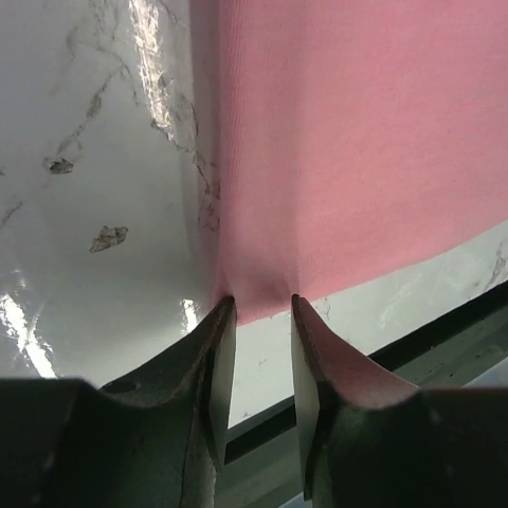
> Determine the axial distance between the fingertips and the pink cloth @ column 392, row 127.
In the pointing direction, the distance still to close between the jaws and the pink cloth @ column 392, row 127 is 4.4 centimeters.
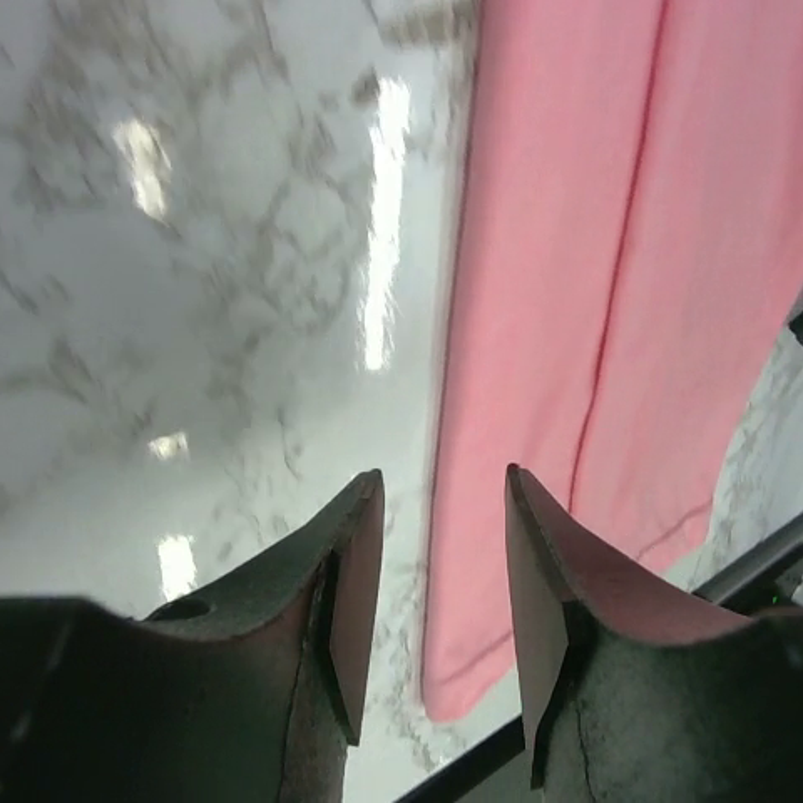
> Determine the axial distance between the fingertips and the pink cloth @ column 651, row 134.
In the pointing direction, the distance still to close between the jaws and the pink cloth @ column 651, row 134 is 11.0 centimeters.
